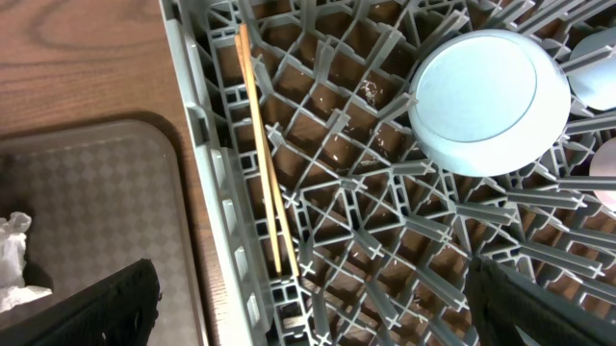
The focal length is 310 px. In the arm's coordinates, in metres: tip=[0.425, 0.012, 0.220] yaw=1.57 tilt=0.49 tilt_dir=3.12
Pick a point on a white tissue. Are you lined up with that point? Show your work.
White tissue: at (17, 294)
Where the gripper would land: (303, 220)
Gap right in the image ≈ -0.276 m
Gap up in the image ≈ -0.074 m
Image right, in the arm's axes = (cos(yaw), sin(yaw)) = (cos(1.57), sin(1.57)) = (0.001, 1.000)
Image up, in the arm's axes = (-sin(yaw), cos(yaw)) = (-1.000, 0.001)
Move = gap right · image right + gap up · image up = -0.276 · (0.001, 1.000) + (-0.074) · (-1.000, 0.001) = (0.074, -0.276) m
Target = tip + move = (0.425, 0.012) + (0.074, -0.276) = (0.499, -0.264) m
Distance to move = √(0.074² + (-0.276)²) = 0.286 m
Lined up (within 0.02 m)? 0.286 ≥ 0.02, so no
